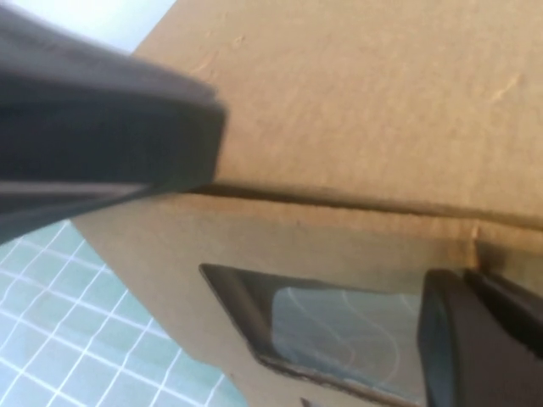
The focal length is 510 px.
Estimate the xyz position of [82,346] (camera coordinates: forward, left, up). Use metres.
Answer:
(0.415, 0.146, -0.110)

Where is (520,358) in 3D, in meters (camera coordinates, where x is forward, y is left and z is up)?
(0.080, -0.040, -0.023)

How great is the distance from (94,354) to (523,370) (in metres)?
0.383

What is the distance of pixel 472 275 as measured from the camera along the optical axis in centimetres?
10.9

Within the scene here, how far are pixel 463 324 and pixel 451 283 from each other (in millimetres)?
17

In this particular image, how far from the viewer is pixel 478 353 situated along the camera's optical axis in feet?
0.263

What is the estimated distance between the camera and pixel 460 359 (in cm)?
7.9

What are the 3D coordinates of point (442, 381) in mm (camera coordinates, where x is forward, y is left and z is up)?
(72, -25, -24)

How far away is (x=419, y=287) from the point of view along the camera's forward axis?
124 mm

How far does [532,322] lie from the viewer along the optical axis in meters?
0.089

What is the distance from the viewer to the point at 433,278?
0.109 m

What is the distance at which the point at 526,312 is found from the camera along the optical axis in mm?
92

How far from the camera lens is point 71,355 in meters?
0.412

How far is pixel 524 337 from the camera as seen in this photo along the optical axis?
8.8cm
